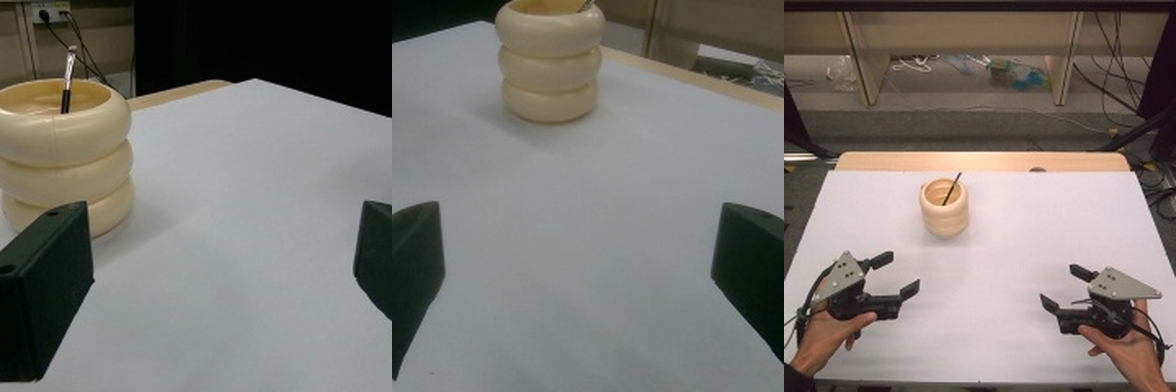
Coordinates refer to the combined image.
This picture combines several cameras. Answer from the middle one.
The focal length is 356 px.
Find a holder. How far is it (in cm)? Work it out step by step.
Location: (551, 58)
Edge pixels: (499, 62), (600, 62)
Size in the image = 600 − 499 = 101 px
Real size ≈ 9.7 cm
Distance = focal length × real size ÷ size in the image = 356 × 9.7 ÷ 101 = 34.2 cm
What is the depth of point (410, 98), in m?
0.402
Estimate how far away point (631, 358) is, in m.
0.178
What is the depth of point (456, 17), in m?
0.872
